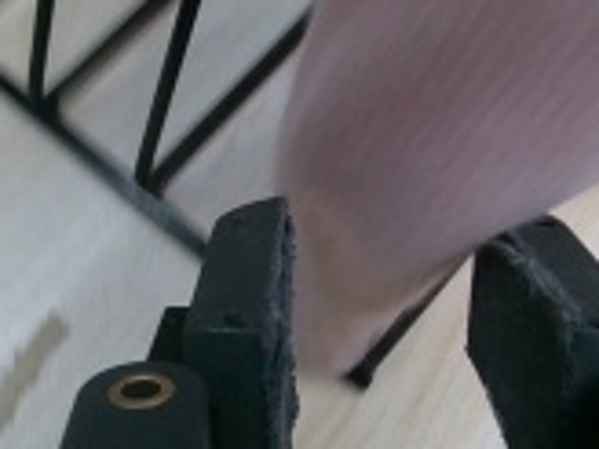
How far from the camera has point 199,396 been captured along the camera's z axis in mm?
71

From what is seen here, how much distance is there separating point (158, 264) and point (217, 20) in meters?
0.064

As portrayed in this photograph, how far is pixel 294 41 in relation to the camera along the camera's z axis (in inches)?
7.77

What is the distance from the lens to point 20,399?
17.0 centimetres

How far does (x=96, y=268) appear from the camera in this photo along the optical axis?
0.587 feet

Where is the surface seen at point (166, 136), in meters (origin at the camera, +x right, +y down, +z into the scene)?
(-0.031, -0.021, 0.188)

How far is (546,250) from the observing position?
8.8 centimetres

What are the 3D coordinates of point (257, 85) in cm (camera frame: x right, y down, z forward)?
(-1.0, -3.4, 19.3)

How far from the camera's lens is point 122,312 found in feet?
0.579

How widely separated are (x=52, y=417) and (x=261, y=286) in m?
0.105

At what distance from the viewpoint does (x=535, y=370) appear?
0.267 feet

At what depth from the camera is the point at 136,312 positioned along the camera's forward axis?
0.579 feet

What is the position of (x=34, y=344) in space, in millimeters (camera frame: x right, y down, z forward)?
(-58, 26, 174)

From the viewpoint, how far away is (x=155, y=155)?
176 millimetres

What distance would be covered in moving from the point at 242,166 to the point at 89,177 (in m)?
0.036

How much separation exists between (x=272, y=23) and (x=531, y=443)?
0.141 metres
